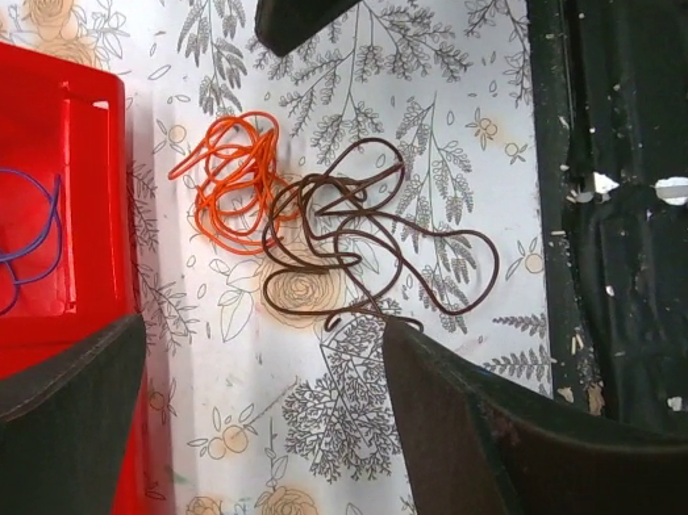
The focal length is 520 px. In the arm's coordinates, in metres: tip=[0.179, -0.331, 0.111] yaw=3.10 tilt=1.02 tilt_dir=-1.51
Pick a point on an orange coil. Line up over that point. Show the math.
Orange coil: at (236, 168)
Spot straight below the gripper: (300, 333)
Offset right in the picture ≈ -0.030 m
Offset up in the picture ≈ 0.080 m
Picture right, in the arm's axes = (cos(yaw), sin(yaw)) = (cos(3.10), sin(3.10)) = (-0.999, 0.042)
Picture up, in the arm's axes = (-sin(yaw), cos(yaw)) = (-0.042, -0.999)
Move = offset right × picture right + offset up × picture up = -0.030 × (-0.999, 0.042) + 0.080 × (-0.042, -0.999) = (0.027, -0.081) m
Goal = tip + move = (0.179, -0.331) + (0.027, -0.081) = (0.206, -0.412) m
Distance to move = √(0.027² + (-0.081)²) = 0.085 m
Already lined up (within 0.02 m)? 0.085 ≥ 0.02, so no
